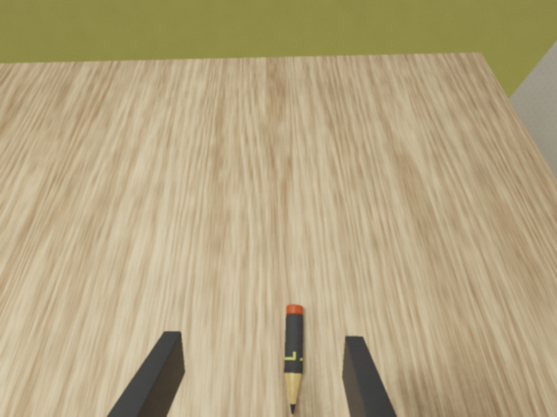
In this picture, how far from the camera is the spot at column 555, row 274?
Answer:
~13.4 inches
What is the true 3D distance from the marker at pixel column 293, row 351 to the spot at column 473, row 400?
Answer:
~6.9 inches
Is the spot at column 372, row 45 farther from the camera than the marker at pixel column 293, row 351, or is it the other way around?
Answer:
The spot at column 372, row 45
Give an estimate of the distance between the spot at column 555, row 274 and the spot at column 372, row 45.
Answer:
~82.3 inches
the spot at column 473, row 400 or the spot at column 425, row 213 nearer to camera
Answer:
The spot at column 473, row 400
